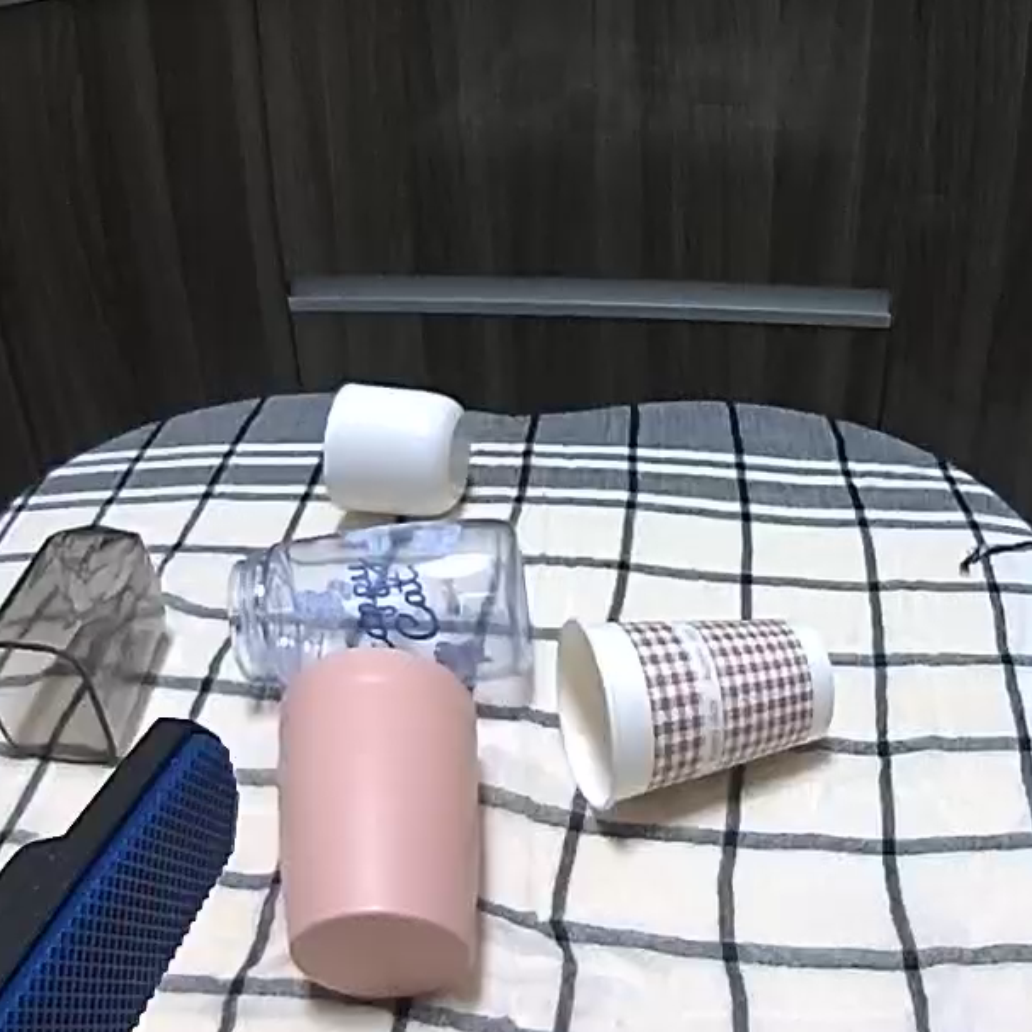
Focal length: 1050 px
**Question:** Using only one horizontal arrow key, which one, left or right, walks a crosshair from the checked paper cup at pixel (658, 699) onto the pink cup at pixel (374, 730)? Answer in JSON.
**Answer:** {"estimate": "left"}

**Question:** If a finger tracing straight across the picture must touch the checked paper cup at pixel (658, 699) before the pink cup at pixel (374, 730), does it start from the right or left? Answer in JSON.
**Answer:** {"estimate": "right"}

